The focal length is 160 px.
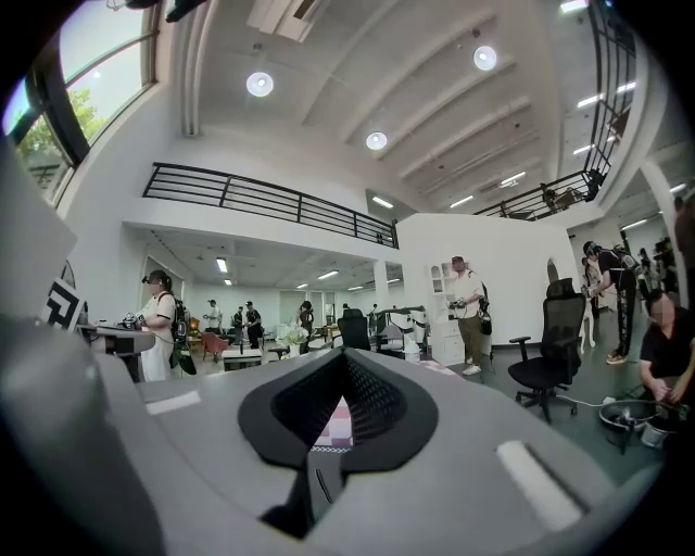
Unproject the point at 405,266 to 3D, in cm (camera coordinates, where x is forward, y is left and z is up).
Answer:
(445.1, -166.5, 16.9)

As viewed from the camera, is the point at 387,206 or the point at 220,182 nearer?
the point at 220,182

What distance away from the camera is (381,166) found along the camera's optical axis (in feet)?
17.767

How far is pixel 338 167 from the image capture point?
429.5cm

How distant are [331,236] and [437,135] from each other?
4846 millimetres

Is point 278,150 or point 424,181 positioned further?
point 424,181

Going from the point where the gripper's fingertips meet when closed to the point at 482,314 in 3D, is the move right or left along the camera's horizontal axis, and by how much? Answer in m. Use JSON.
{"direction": "right", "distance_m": 2.076}

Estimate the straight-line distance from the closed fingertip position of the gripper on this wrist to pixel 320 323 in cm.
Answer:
704.5

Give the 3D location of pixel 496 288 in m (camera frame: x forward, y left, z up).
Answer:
(2.489, -2.891, -0.304)

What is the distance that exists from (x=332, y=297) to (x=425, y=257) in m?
4.243

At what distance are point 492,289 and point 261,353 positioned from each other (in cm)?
429.9

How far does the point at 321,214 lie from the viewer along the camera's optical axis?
359.8 cm

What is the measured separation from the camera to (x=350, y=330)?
7.925 feet

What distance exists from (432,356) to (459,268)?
184.2cm

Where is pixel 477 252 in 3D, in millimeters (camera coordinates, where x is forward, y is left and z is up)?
(2879, -2734, 420)

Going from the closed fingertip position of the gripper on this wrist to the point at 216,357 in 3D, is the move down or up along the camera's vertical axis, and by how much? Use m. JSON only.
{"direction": "down", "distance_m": 2.209}

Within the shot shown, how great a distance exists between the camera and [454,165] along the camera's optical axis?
4771 mm

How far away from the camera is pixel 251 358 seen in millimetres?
2070

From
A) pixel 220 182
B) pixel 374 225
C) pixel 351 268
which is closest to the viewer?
pixel 220 182

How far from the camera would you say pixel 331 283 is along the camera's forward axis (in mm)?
6381

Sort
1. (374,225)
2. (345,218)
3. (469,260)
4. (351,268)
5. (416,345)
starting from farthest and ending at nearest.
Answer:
(351,268), (374,225), (345,218), (469,260), (416,345)

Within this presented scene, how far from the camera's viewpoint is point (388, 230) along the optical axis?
5017 millimetres

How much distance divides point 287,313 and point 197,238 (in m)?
4.156

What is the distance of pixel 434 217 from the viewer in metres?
3.777

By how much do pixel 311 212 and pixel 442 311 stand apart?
11.395ft

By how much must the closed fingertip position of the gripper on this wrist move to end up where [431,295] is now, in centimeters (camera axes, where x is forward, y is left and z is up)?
(292.2, -170.3, -41.3)

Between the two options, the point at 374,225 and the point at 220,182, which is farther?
the point at 374,225
